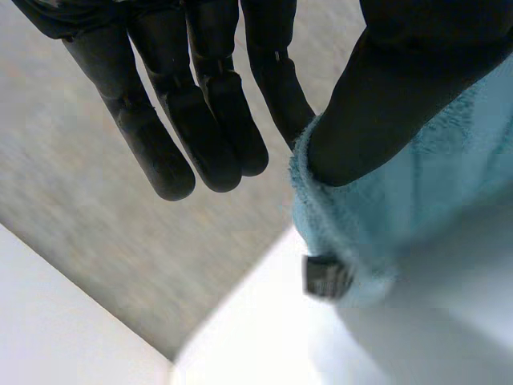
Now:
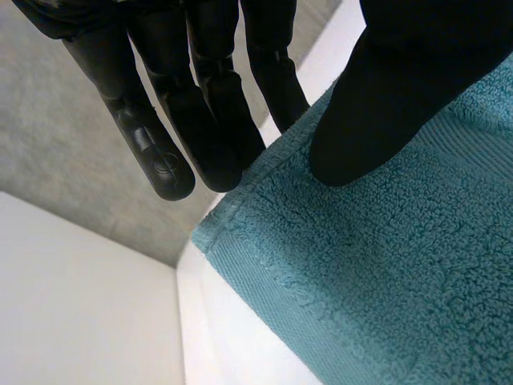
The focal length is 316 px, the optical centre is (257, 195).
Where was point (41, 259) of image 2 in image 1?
[50, 331]
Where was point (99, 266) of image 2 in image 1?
[100, 348]
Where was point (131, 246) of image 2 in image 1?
[137, 331]
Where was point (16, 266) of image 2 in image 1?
[26, 336]
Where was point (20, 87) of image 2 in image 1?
[85, 174]
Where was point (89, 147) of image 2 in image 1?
[125, 232]
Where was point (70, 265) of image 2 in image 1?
[74, 342]
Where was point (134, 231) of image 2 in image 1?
[144, 316]
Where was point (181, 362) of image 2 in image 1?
out of view
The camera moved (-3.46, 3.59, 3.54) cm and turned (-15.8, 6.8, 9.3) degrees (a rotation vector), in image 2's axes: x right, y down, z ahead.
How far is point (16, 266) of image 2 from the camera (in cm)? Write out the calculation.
Same point in image 1: (26, 336)
Lens distortion: small
With the camera's turn undone = (26, 336) rotated by (15.8, -6.8, -9.3) degrees = (10, 286)
Parallax in y = 286 - 266 = 20 px
Pixels from centre = 286 - 195 = 91 px
Depth = (focal length * move down - pixels from centre * move ahead) / parallax = (316 * 3.59 - 91 * 3.54) / 20 = (1134.44 - 322.14) / 20 = 812.3 / 20 = 40.6 cm
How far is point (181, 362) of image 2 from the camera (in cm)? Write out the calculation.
Same point in image 1: out of view, so can't triangulate
Depth: about 40.8 cm
